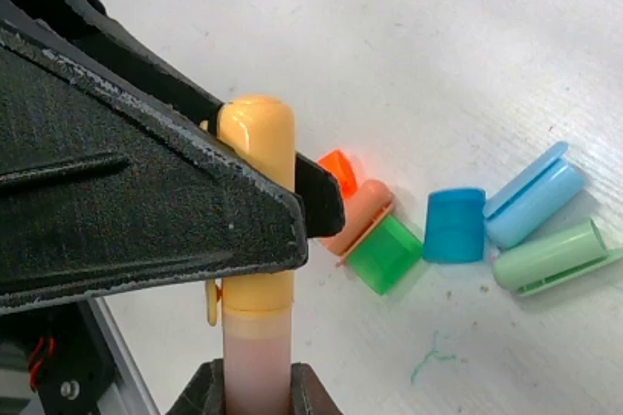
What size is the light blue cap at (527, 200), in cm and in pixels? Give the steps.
Physical size ≈ 3.9 cm
Edges: (488, 235), (569, 165)
Apparent size = √((569 - 488)² + (235 - 165)²) = 107 px
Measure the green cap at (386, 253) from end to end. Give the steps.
Physical size ≈ 3.0 cm
Edges: (361, 279), (408, 232)
Apparent size = √((408 - 361)² + (279 - 232)²) = 66 px
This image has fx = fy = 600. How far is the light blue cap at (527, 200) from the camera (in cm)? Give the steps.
Distance = focal length × physical size / apparent size = 600 × 3.9 / 107 = 21.9 cm
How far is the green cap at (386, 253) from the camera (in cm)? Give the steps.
Distance = focal length × physical size / apparent size = 600 × 3.0 / 66 = 27.3 cm
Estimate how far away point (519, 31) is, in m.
0.271
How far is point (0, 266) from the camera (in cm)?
11.8
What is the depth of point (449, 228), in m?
0.259
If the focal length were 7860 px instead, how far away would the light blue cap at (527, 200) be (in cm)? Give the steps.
Distance = focal length × physical size / apparent size = 7860 × 3.9 / 107 = 286.5 cm
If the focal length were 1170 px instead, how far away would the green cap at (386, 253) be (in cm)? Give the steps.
Distance = focal length × physical size / apparent size = 1170 × 3.0 / 66 = 53.2 cm
